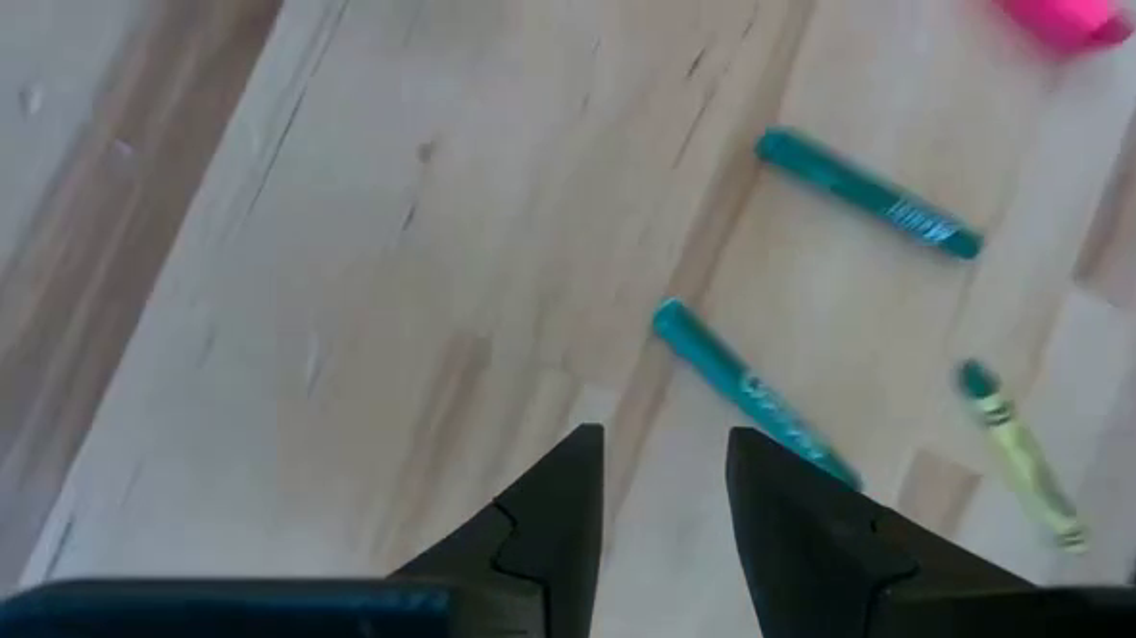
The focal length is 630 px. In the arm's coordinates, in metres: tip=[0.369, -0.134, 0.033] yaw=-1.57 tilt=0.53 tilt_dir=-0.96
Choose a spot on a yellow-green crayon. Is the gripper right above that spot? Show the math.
Yellow-green crayon: pixel (1031, 479)
Where the gripper would land: (603, 431)
Error right in the picture ≈ 0.158 m
Error up in the picture ≈ -0.028 m
Picture right, in the arm's axes = (cos(yaw), sin(yaw)) = (cos(-1.57), sin(-1.57)) = (0.001, -1.000)
Picture up, in the arm's axes = (-sin(yaw), cos(yaw)) = (1.000, 0.001)
Move = error right × picture right + error up × picture up = 0.158 × (0.001, -1.000) + (-0.028) × (1.000, 0.001) = (-0.028, -0.158) m
Goal = tip + move = (0.369, -0.134) + (-0.028, -0.158) = (0.341, -0.292) m
Distance to move = √((-0.028)² + (-0.158)²) = 0.160 m
Lined up (within 0.02 m)? 0.160 ≥ 0.02, so no
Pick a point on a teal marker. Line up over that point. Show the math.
Teal marker: pixel (789, 150)
Where the gripper would land: (603, 431)
Error right in the picture ≈ 0.045 m
Error up in the picture ≈ 0.065 m
Picture right, in the arm's axes = (cos(yaw), sin(yaw)) = (cos(-1.57), sin(-1.57)) = (0.001, -1.000)
Picture up, in the arm's axes = (-sin(yaw), cos(yaw)) = (1.000, 0.001)
Move = error right × picture right + error up × picture up = 0.045 × (0.001, -1.000) + 0.065 × (1.000, 0.001) = (0.065, -0.045) m
Goal = tip + move = (0.369, -0.134) + (0.065, -0.045) = (0.434, -0.179) m
Distance to move = √(0.065² + (-0.045)²) = 0.079 m
Lined up before moving (within 0.02 m)? 0.079 ≥ 0.02, so no
